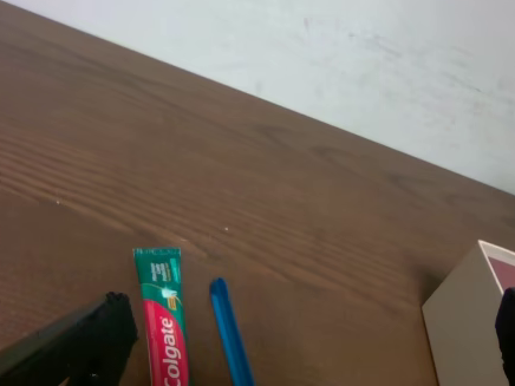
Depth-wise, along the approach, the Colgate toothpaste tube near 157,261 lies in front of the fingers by 15 cm.
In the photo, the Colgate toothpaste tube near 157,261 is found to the left of the gripper.
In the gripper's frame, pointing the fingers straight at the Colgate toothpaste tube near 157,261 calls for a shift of 11 cm left and 11 cm down.
